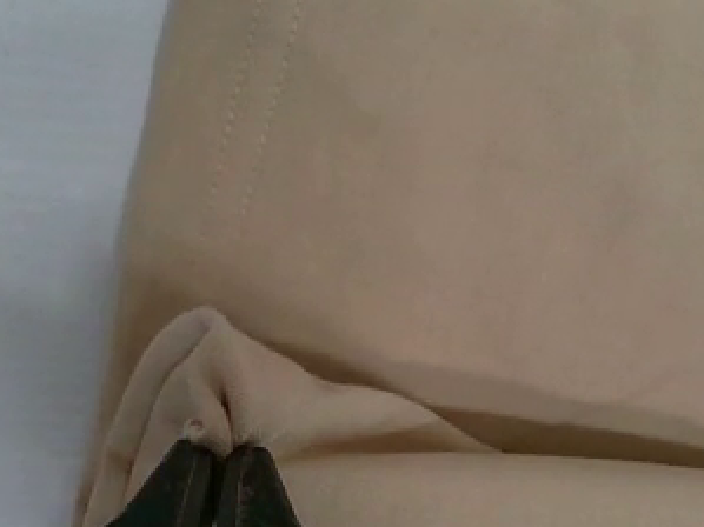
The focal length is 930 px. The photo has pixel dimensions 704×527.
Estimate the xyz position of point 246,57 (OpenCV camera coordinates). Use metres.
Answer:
(-0.020, -0.037, 0.172)

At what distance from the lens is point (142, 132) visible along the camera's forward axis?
173 mm

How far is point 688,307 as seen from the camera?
20.8 cm

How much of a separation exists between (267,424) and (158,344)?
0.092ft

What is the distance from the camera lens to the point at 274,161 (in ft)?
0.59

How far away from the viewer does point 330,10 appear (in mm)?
171

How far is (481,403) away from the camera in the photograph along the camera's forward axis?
0.21 m

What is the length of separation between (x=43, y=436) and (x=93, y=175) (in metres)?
0.06

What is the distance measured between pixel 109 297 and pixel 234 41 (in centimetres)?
5.7

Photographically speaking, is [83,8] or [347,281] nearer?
[83,8]

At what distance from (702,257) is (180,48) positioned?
11.6 cm

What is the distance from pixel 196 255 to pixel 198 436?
44mm

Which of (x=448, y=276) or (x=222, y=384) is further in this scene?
(x=448, y=276)

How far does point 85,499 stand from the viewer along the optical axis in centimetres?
20.7

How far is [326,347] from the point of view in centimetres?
19.7

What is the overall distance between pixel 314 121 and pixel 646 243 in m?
0.07

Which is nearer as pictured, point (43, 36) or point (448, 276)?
point (43, 36)

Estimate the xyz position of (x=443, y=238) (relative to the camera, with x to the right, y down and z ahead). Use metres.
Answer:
(0.018, -0.005, 0.192)

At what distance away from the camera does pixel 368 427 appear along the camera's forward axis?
0.20m

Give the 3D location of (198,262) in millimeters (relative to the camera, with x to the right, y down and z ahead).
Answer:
(-31, 0, 185)

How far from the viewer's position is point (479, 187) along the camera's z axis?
189mm
